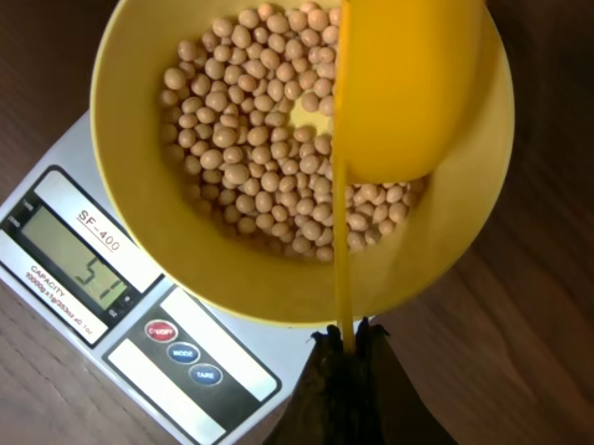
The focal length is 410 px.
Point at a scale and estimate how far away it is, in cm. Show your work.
Location: (205, 364)
Edge pixels: (24, 177), (269, 410)
Apparent span = sqrt((269 - 24)^2 + (410 - 177)^2) = 338 px
Physical span: about 15.1 cm
Distance from the camera = focal length * physical span / apparent span = 410 * 15.1 / 338 = 18.3 cm
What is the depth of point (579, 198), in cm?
20.3
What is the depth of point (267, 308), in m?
0.123
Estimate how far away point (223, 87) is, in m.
0.142
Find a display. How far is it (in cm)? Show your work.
Location: (45, 231)
Edge pixels: (31, 218), (116, 299)
Apparent span = sqrt((116 - 31)^2 + (299 - 218)^2) = 117 px
Physical span: about 5.1 cm
Distance from the camera = focal length * physical span / apparent span = 410 * 5.1 / 117 = 17.9 cm
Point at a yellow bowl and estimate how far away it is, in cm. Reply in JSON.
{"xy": [274, 290], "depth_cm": 13.3}
